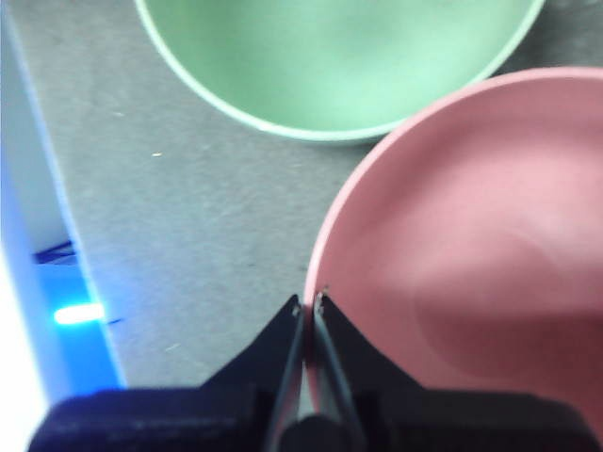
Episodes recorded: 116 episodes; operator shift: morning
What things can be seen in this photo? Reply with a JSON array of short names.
["pink bowl", "green bowl", "grey surface", "black gripper", "glowing blue and white object"]

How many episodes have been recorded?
116 episodes

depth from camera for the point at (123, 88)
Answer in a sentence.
It's roughly 8.7 inches from the lens.

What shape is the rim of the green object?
Its rim is round.

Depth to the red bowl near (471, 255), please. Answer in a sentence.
The red bowl near (471, 255) sits about 6.8 inches away.

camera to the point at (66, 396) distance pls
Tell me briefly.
Maybe 9.3 inches.

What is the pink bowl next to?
The green bowl

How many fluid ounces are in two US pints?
There are 32 US fluid ounces in two US pints.

